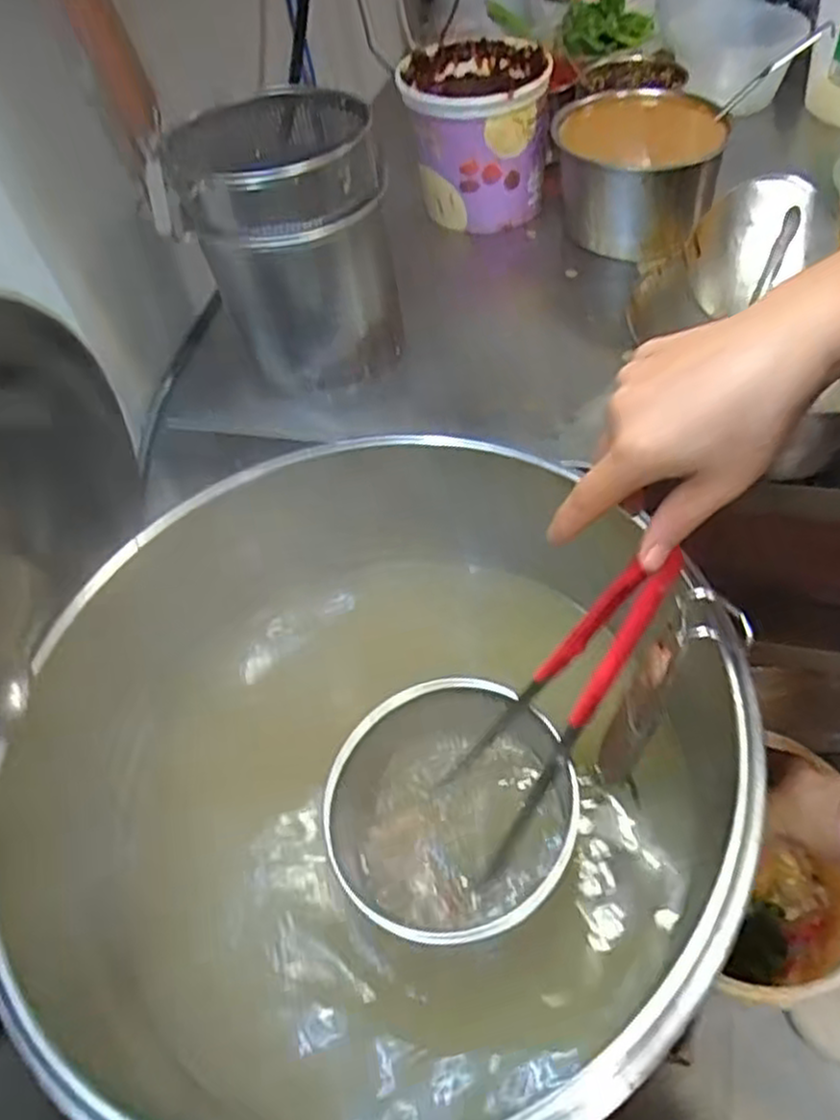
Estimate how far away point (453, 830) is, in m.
0.464
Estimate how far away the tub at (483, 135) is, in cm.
80.0
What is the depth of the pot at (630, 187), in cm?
76.5
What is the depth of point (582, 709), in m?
0.476
